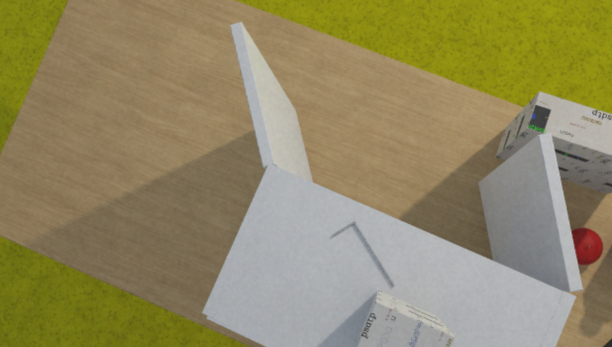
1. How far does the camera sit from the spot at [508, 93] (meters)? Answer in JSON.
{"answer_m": 1.99}
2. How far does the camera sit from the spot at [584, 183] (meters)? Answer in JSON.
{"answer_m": 1.23}
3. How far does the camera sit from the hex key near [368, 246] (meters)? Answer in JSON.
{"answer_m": 0.78}
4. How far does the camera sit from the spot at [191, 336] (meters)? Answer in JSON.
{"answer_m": 2.01}
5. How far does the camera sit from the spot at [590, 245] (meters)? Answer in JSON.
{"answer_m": 1.19}
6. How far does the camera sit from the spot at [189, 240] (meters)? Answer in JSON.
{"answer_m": 1.32}
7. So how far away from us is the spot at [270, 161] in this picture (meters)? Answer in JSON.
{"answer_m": 0.80}
